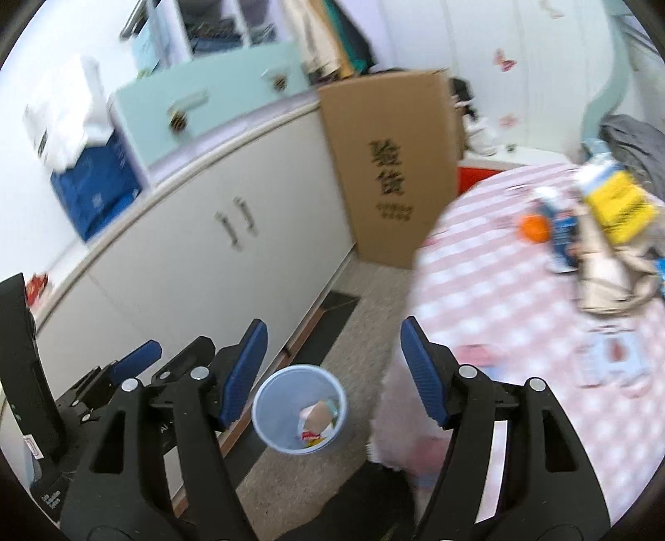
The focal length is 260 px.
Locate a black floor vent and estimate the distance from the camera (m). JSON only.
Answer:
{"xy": [336, 308], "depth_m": 1.085}

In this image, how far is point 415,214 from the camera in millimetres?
945

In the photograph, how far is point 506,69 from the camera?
825 millimetres

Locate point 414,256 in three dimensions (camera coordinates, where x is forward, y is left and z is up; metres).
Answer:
(1.085, -0.349, -0.005)

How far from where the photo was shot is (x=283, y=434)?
0.60 meters

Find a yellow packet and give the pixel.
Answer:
(619, 204)

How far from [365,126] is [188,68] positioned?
0.60m

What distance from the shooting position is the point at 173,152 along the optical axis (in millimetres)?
545

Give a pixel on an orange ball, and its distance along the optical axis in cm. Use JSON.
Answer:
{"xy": [533, 227], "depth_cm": 18.2}

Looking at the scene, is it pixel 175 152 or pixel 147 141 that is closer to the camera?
pixel 147 141

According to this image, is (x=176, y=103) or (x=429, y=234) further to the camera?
(x=429, y=234)

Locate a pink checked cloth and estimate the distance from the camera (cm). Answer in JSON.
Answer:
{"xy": [498, 300], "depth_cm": 15.3}

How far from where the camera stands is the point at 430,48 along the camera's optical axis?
95.5 cm

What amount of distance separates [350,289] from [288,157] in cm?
63.5

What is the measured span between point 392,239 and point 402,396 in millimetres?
987

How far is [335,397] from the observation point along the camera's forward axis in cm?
66.8

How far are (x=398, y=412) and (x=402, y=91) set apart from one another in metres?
0.81

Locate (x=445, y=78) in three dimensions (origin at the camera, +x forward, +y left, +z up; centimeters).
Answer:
(67.6, -39.0, 62.0)

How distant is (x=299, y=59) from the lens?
79.5 cm

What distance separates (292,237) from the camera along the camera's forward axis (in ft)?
2.83

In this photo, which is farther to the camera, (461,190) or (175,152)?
(461,190)
